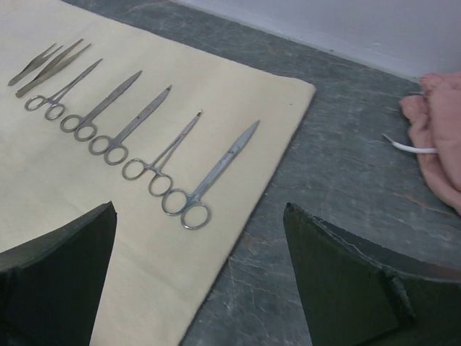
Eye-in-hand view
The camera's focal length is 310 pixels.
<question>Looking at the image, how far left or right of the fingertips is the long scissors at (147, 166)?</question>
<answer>The side offset from the fingertips to the long scissors at (147, 166) works out to 6.1 cm to the left.</answer>
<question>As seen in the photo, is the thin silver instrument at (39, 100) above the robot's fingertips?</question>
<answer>Yes.</answer>
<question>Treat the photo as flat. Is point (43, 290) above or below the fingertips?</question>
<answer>Point (43, 290) appears below the fingertips in the photo.</answer>
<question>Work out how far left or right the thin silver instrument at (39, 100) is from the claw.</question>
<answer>The sideways correction needed to align the end effector with the thin silver instrument at (39, 100) is 21.8 cm to the left.</answer>
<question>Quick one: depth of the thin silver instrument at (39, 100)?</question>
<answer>The thin silver instrument at (39, 100) has a depth from the camera of 41.6 cm.</answer>
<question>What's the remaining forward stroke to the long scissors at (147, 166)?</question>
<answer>Along the gripper's pointing direction, the long scissors at (147, 166) lies ahead of the fingertips by 14.8 cm.</answer>
